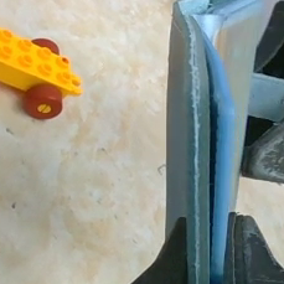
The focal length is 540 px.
| the yellow toy car at <0, 59> depth from viewpoint | 390 millimetres. |
| the yellow toy car at <0, 59>–the holder at <195, 109> distance | 312 millimetres. |
| point <155, 64> z distance from camera | 581 millimetres. |
| point <113, 130> depth value | 474 millimetres. |
| point <134, 81> depth (from camera) | 538 millimetres. |
| far object point <47, 109> vs the holder at <195, 109> | Point <47, 109>. |
| point <12, 157> camera depth | 387 millimetres. |
